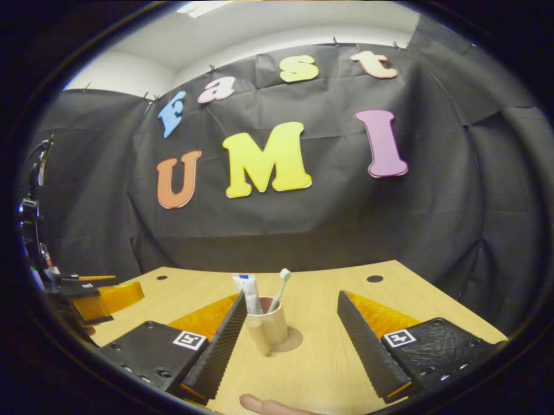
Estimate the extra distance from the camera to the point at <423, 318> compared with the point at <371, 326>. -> about 148 mm
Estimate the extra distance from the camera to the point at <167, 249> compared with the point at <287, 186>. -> about 130 mm
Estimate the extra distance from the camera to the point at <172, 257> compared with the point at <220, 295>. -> about 293 mm
